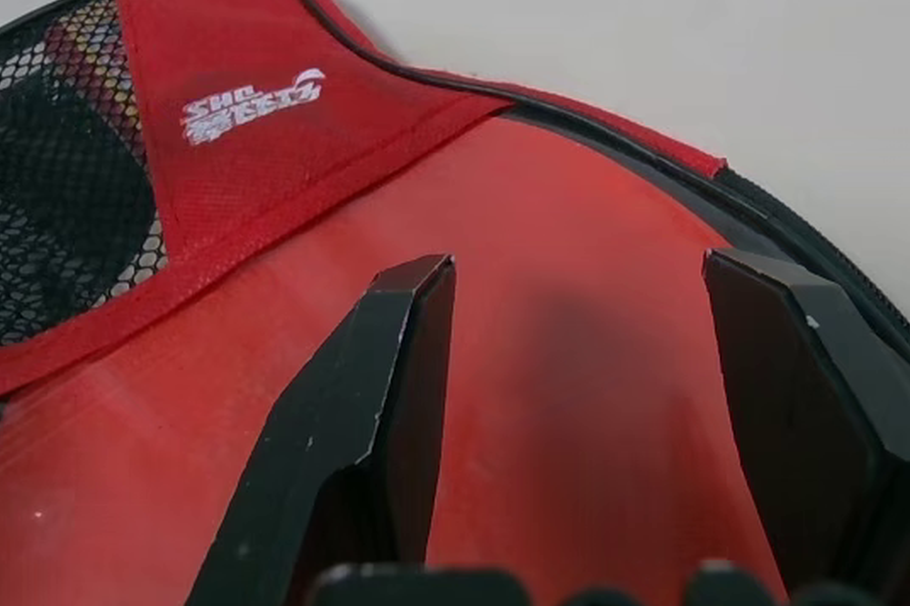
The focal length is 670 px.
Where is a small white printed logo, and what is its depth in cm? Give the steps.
Pixel: (252, 106)
Edges: (183, 127), (318, 82)
Size in the image = √((318 − 183)² + (127 − 82)²) = 142 px
Real size ≈ 3.6 cm
Depth = focal length × real size ÷ size in the image = 670 × 3.6 ÷ 142 = 17.0 cm
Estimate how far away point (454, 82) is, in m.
0.173
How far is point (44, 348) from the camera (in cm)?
14.0
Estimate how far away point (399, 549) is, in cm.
6.6
